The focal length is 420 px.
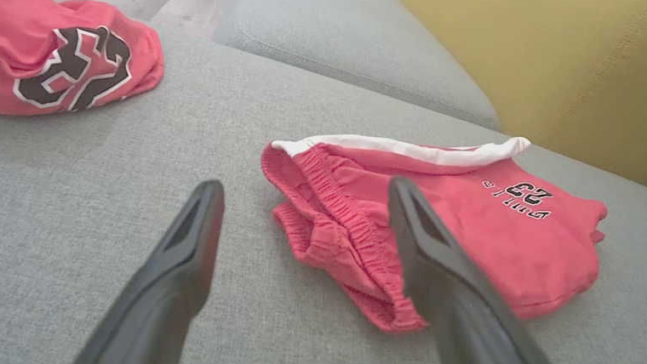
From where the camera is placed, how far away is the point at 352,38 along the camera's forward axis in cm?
75.7

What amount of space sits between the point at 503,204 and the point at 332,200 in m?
0.184

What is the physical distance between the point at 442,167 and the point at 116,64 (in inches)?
10.53

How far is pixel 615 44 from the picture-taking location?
68.4 centimetres

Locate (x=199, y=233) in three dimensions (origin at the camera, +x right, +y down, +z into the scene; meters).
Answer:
(-0.026, 0.011, 0.086)

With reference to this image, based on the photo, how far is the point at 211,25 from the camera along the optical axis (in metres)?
1.559

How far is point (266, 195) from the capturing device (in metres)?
0.287

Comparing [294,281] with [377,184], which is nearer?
[294,281]

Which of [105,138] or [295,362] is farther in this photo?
[105,138]

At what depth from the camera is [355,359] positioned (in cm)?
22.9

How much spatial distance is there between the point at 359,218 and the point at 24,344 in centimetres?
17.7

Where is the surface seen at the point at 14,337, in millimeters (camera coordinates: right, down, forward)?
(-134, 68, 175)

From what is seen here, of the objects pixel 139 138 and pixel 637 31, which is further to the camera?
pixel 637 31

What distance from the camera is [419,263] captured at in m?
0.083

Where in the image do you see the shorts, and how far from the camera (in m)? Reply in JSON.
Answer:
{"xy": [507, 231], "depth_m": 0.333}

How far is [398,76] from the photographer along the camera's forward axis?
0.735 m

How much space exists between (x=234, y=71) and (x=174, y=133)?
0.149 m

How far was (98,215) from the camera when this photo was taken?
0.228 metres
